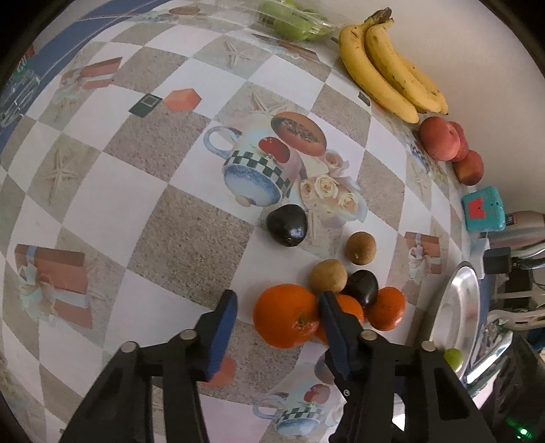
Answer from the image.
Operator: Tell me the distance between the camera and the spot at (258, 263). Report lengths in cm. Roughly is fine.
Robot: 14
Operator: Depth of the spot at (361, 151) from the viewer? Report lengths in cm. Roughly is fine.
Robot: 18
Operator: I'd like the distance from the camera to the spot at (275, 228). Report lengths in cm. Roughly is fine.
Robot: 13
